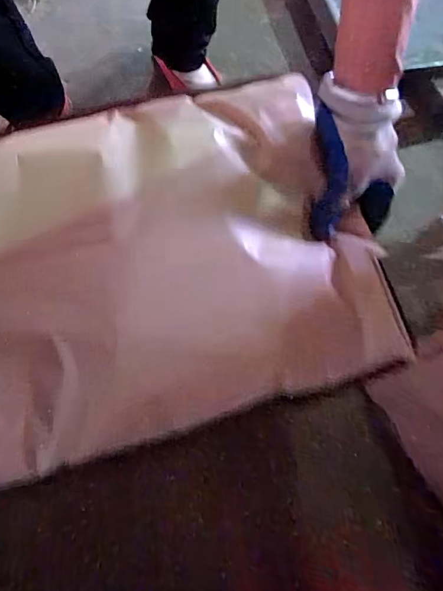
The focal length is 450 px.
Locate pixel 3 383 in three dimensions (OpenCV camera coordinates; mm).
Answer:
(-164, 63, 344)

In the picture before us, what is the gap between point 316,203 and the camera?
43.0 cm

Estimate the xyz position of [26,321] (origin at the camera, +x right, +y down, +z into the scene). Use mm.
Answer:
(-153, 19, 350)

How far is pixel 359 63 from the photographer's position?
1.132 ft

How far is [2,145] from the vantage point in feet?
1.213

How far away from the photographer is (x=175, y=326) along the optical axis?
37.2 cm

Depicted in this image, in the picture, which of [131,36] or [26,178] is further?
[131,36]

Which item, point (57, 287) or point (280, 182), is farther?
point (280, 182)

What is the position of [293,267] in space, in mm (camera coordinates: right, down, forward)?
(58, -28, 403)

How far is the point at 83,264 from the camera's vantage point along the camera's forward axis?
0.360 meters

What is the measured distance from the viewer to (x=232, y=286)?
1.255 feet

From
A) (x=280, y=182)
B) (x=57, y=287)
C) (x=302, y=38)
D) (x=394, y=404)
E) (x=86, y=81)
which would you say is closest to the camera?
(x=57, y=287)

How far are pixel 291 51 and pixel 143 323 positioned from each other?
2.339ft

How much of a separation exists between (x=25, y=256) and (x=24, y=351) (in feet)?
0.237

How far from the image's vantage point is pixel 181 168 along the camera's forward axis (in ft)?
1.269

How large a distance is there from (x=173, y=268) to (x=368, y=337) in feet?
0.571

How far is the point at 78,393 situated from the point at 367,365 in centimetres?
23.6

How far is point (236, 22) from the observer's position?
0.880 m

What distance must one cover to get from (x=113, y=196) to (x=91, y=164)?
0.122 ft

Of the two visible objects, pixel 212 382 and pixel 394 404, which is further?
pixel 394 404

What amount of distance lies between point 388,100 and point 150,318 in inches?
10.15

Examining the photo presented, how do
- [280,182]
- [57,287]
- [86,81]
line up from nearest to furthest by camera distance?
[57,287], [280,182], [86,81]

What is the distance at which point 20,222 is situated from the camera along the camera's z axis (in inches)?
14.00
